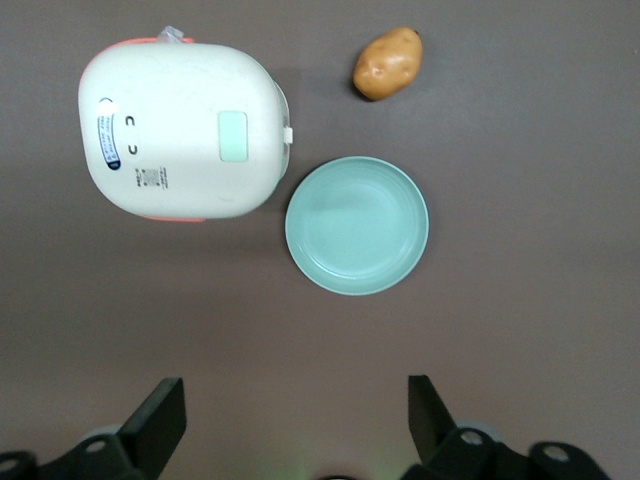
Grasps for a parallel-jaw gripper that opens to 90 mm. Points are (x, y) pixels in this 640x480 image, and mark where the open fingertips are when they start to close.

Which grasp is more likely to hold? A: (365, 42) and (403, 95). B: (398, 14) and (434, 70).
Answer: A

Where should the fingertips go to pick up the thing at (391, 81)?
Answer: [[369, 34], [406, 96]]

